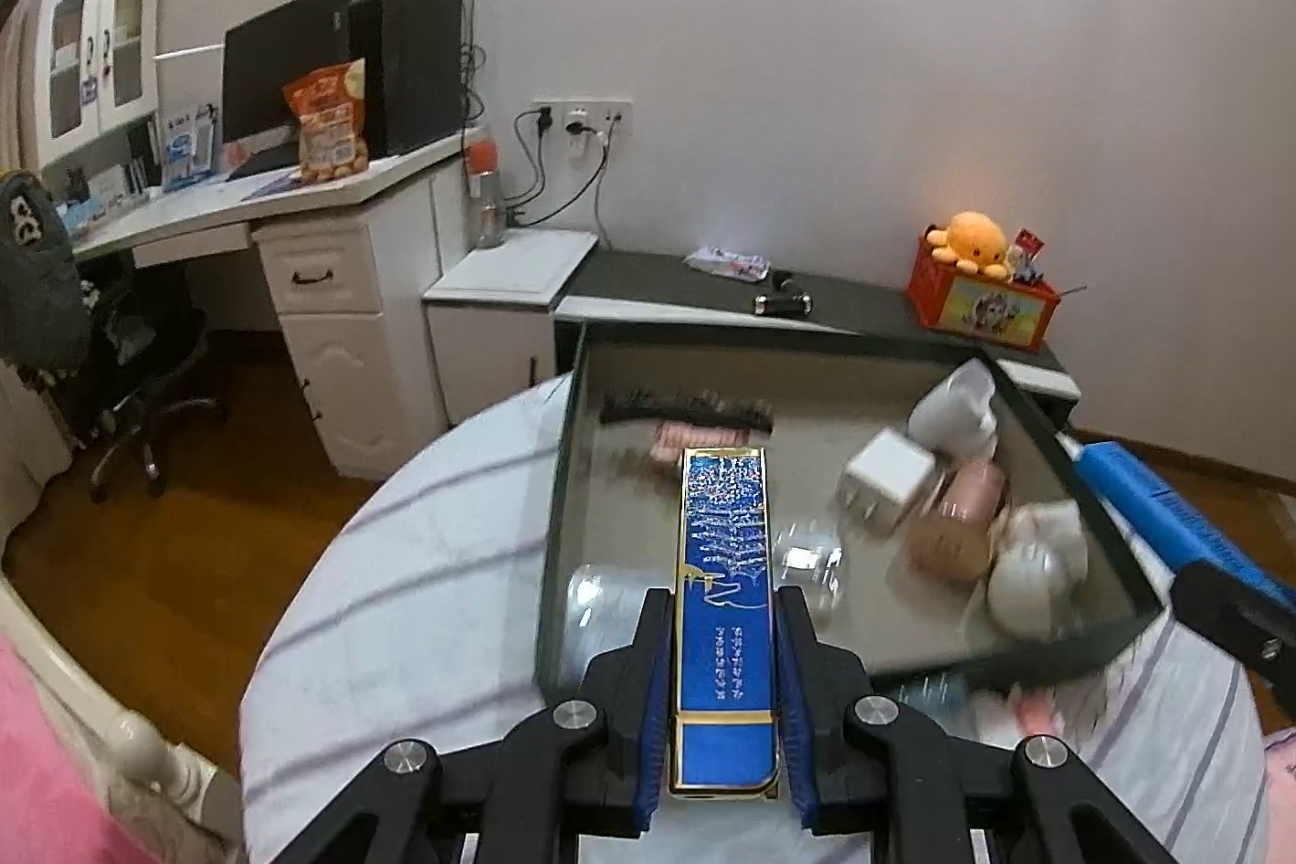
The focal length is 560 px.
I'd like to know the width of the blue-and-gold box. Measure in mm. No need to be exact.
=> 19 millimetres.
Give the depth of the blue-and-gold box relative to the camera. Measure in mm. No need to be exact.
=> 99 millimetres.
